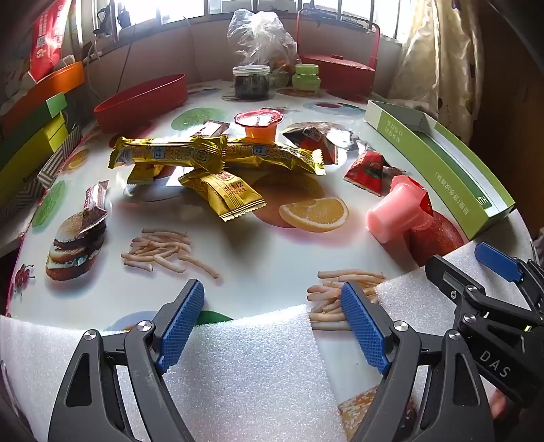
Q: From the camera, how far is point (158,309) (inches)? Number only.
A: 4.3
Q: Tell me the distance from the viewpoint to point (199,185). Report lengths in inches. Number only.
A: 6.1
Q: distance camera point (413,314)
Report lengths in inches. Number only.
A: 4.0
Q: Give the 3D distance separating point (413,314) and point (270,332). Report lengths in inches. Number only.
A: 3.6
